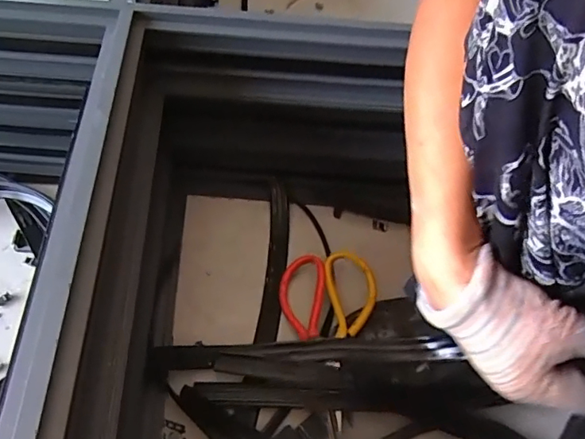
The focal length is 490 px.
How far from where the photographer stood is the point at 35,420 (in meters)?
0.25

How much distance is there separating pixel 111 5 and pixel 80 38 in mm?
46

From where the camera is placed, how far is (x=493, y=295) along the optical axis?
13.76 inches

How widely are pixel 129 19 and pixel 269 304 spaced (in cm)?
33.3

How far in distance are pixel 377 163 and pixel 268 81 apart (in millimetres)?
178

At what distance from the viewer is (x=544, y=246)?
0.32m

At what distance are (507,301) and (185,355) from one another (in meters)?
0.29

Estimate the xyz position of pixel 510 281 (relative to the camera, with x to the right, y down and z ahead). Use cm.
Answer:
(13.7, 4.0, 35.7)

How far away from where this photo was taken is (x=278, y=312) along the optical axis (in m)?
0.56

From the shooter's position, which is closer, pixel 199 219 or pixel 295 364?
pixel 295 364

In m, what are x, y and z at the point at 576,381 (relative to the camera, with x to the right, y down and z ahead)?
(0.173, 0.102, 0.354)

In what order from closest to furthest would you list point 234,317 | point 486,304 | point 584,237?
point 584,237, point 486,304, point 234,317

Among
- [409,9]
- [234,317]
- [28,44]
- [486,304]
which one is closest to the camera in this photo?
[486,304]

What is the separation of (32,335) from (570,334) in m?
0.33

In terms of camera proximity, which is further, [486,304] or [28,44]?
[28,44]

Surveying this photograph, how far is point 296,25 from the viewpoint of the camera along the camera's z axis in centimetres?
47.9

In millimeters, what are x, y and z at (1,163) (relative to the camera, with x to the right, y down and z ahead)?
(-382, -74, 583)

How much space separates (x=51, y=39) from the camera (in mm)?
451

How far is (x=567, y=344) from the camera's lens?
35.1 centimetres

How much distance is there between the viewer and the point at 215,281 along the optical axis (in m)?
0.56

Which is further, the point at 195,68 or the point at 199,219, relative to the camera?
the point at 199,219

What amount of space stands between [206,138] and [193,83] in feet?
0.23

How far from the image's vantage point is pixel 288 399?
487 millimetres
